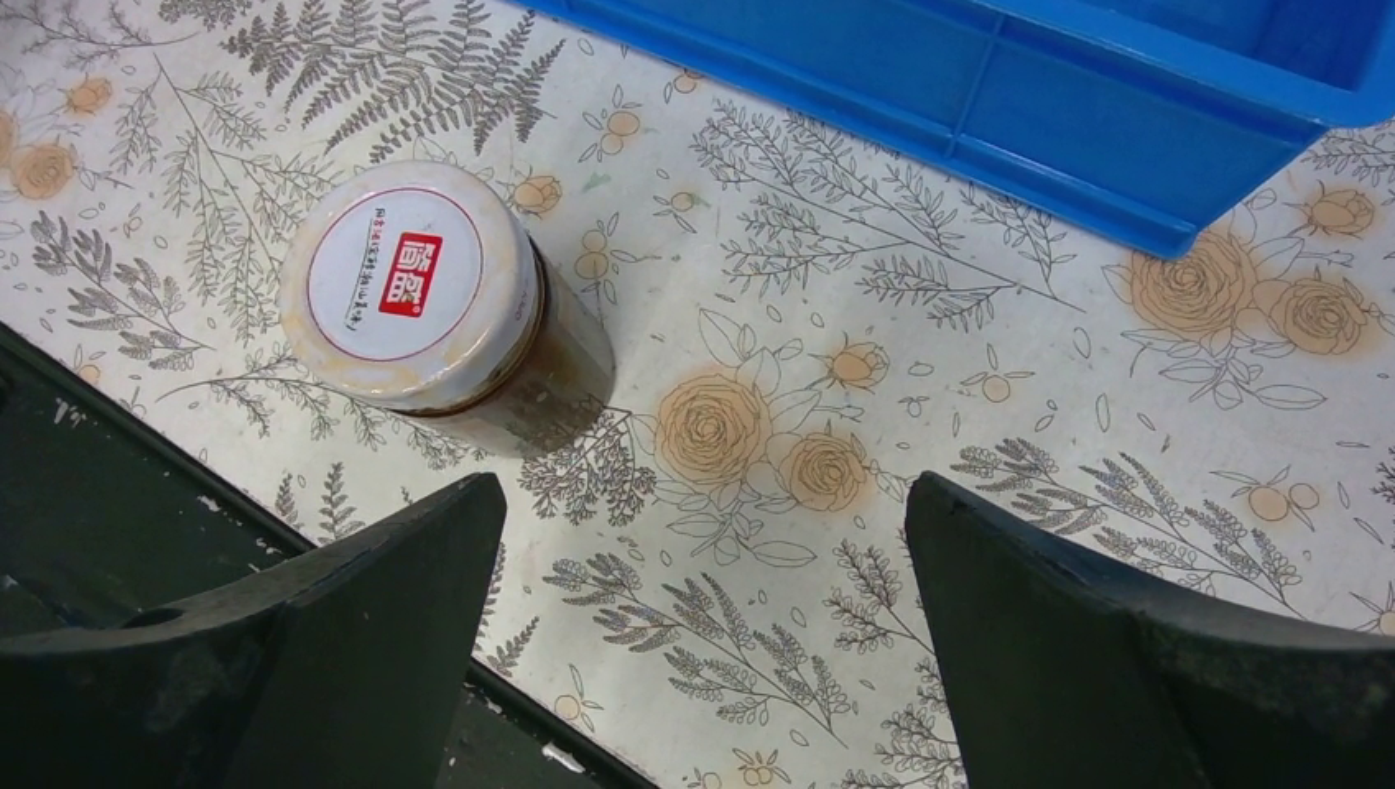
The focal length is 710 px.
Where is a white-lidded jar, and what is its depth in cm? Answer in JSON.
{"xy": [420, 296], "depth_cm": 16.6}
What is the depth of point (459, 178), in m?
0.173
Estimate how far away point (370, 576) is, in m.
0.094
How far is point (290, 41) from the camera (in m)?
0.310
